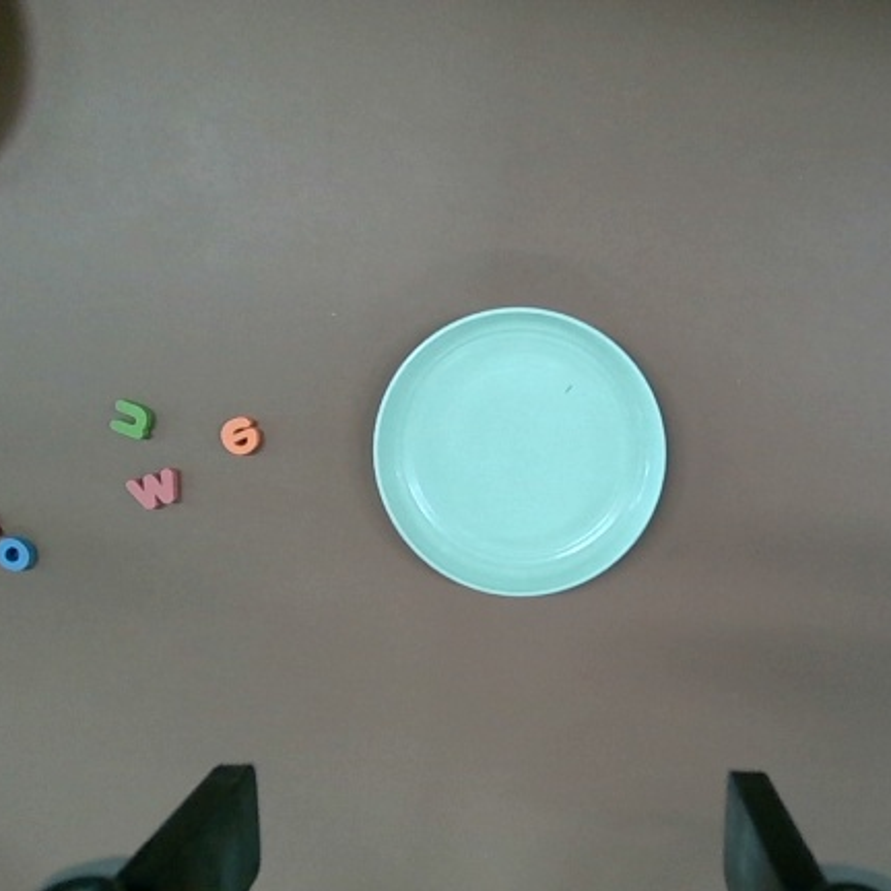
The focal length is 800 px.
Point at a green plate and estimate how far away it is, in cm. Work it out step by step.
Location: (520, 438)
Edges: (374, 451), (665, 451)
Apparent size = 665 − 374 = 291 px
Physical size ≈ 19.8 cm
Distance = focal length × physical size ÷ apparent size = 800 × 19.8 ÷ 291 = 54.4 cm
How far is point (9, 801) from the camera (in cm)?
63.3
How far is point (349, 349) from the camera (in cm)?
55.4
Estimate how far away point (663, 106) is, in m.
0.52
